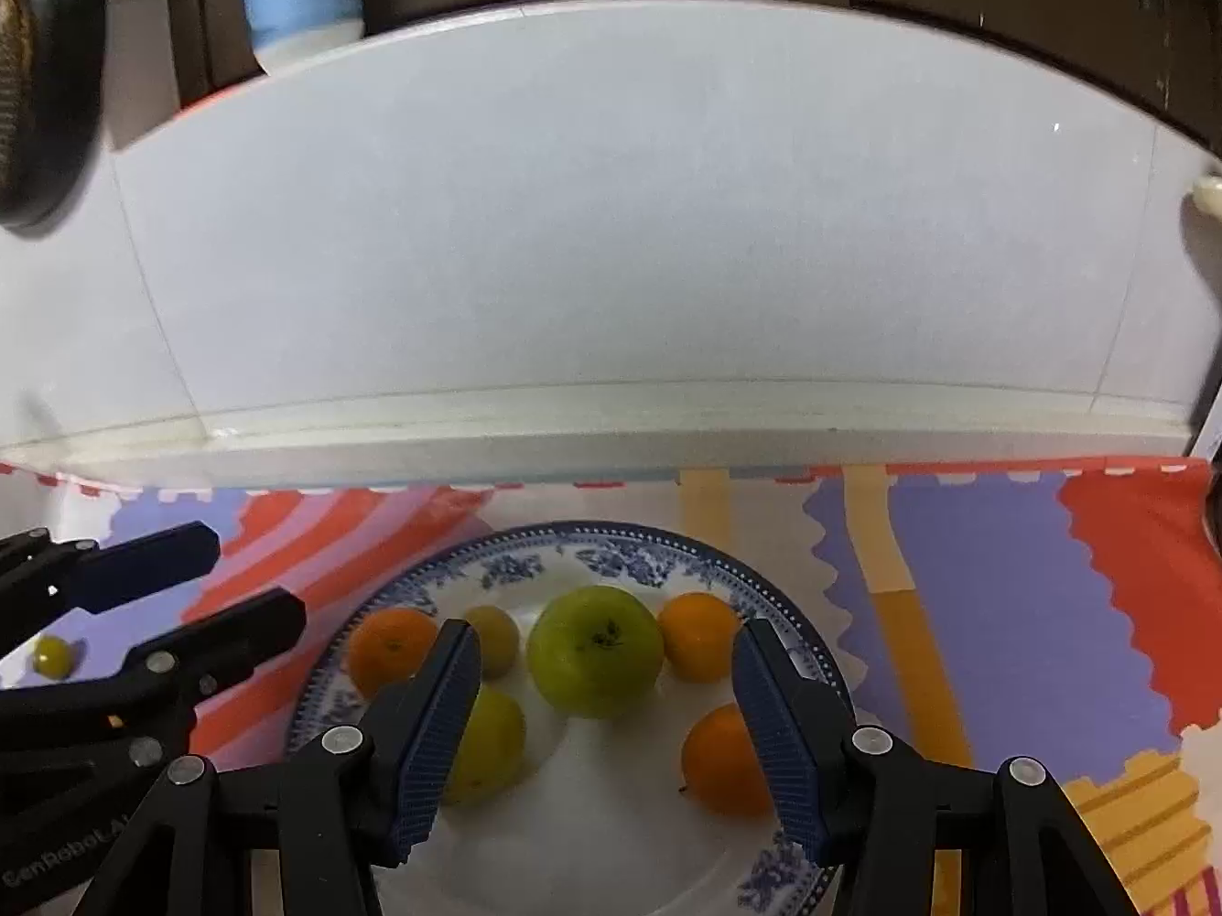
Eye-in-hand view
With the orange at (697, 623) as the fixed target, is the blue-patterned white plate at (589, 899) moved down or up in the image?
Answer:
up
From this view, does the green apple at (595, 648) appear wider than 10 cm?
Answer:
no
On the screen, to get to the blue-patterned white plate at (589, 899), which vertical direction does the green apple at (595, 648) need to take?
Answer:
down
